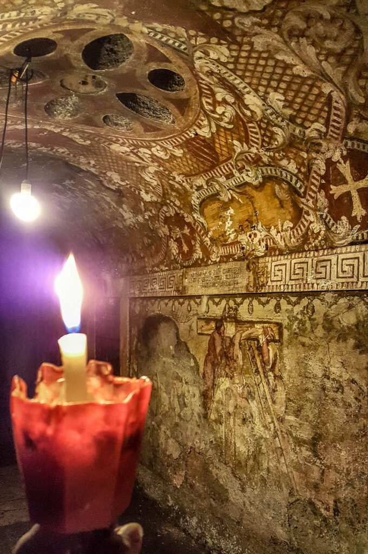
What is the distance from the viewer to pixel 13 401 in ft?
2.13

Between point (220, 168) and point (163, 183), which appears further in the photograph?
point (163, 183)

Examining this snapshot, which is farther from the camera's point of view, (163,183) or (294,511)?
(163,183)

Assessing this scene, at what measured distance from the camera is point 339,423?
3.02 m

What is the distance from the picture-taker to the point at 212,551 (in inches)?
168

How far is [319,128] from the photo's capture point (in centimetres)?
268

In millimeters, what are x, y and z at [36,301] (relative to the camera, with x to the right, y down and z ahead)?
(-2760, 451, 7887)

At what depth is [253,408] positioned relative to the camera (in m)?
3.85

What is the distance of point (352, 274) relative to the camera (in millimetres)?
2861

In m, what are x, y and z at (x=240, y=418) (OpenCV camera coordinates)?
(0.54, 1.36, 4.04)

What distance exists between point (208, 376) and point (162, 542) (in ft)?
6.13

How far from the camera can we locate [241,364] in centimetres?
399

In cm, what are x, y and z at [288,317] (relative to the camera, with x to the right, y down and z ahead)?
(86, 34, 346)

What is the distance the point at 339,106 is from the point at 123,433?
7.89 ft

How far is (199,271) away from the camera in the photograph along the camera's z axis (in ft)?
15.1

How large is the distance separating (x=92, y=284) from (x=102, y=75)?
181 inches

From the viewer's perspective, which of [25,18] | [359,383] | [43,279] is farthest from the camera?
[43,279]

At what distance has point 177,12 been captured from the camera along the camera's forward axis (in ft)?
7.61

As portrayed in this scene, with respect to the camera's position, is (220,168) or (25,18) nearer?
(25,18)

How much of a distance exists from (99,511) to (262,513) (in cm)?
361

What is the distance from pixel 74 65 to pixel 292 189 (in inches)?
71.5

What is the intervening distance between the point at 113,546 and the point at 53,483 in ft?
0.56

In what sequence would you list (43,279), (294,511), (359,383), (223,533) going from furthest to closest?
(43,279)
(223,533)
(294,511)
(359,383)
